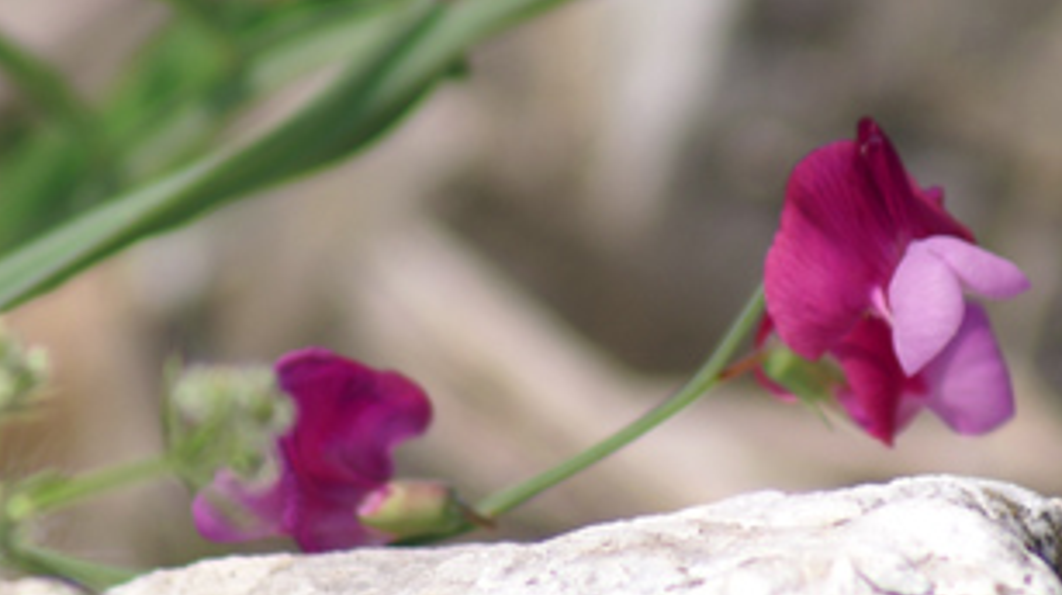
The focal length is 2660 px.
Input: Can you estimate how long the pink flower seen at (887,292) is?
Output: 2.1 cm end to end.
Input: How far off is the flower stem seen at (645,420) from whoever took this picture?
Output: About 17.9 cm.
